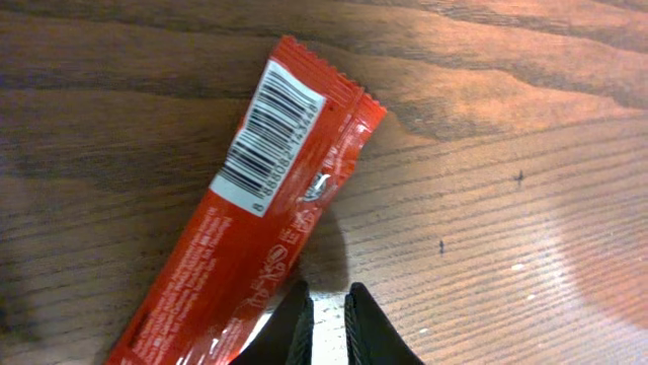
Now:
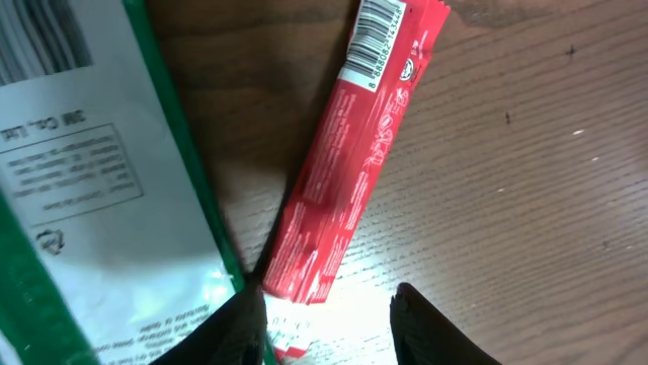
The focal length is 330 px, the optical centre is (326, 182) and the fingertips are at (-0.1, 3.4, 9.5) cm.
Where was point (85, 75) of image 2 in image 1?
out of view
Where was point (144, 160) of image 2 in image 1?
out of view
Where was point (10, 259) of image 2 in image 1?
out of view
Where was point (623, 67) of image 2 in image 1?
[568, 200]
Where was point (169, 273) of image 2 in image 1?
out of view
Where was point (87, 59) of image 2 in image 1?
out of view
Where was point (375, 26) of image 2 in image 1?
[272, 125]
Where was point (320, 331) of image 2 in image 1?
out of view
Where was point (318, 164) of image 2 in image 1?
[161, 310]
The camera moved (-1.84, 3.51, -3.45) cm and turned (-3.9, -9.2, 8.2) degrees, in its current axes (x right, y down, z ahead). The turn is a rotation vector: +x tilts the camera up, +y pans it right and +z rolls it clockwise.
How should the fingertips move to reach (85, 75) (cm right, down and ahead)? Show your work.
Match in image 1: out of view, so can't triangulate
Estimated depth ≈ 9.0 cm
Right of the camera = (x - centre x) * depth / focal length = (85 - 326) * 9.0 / 330 = -6.6 cm
Down from the camera = (y - centre y) * depth / focal length = (75 - 182) * 9.0 / 330 = -2.9 cm
Offset = (right, down, depth) - fingertips = (-6.6, -2.9, 9.0) - (-0.1, 3.4, 9.5) = (-6.5, -6.3, -0.5) cm
Is that point where the fingertips would close? no
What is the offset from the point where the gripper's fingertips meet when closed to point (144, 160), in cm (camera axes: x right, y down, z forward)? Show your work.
Match in image 1: out of view, so can't triangulate
Estimated depth ≈ 9.8 cm
Right of the camera = (x - centre x) * depth / focal length = (144 - 326) * 9.8 / 330 = -5.4 cm
Down from the camera = (y - centre y) * depth / focal length = (160 - 182) * 9.8 / 330 = -0.7 cm
Offset = (right, down, depth) - fingertips = (-5.4, -0.7, 9.8) - (-0.1, 3.4, 9.5) = (-5.3, -4.1, 0.3) cm
Is that point where the fingertips would close? no
